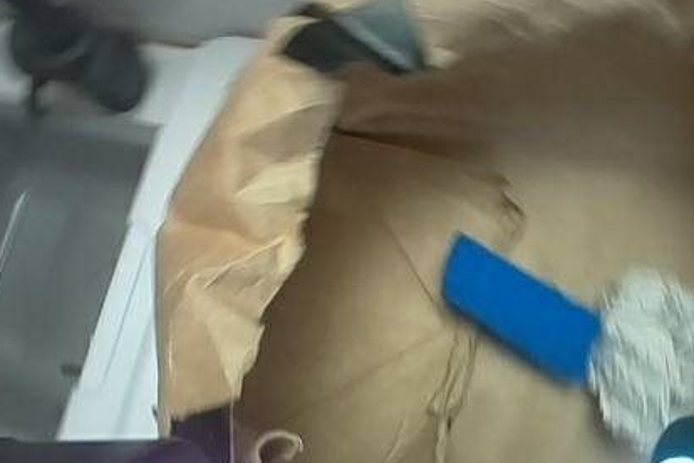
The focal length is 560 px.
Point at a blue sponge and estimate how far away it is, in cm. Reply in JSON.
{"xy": [545, 326], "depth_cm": 21.9}
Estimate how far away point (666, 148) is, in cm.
23.6
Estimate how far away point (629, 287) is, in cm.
21.9
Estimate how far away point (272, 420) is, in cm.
23.9
